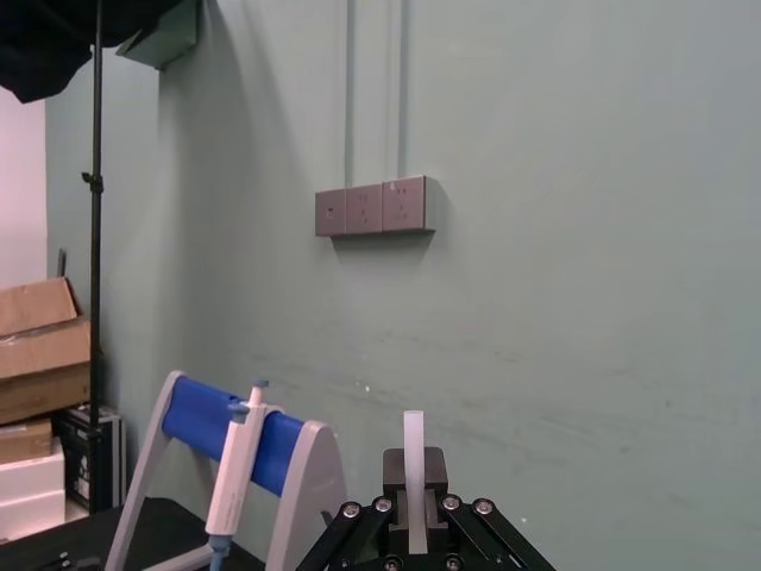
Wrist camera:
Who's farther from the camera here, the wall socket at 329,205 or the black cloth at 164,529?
wall socket
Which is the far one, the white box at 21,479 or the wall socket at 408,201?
white box
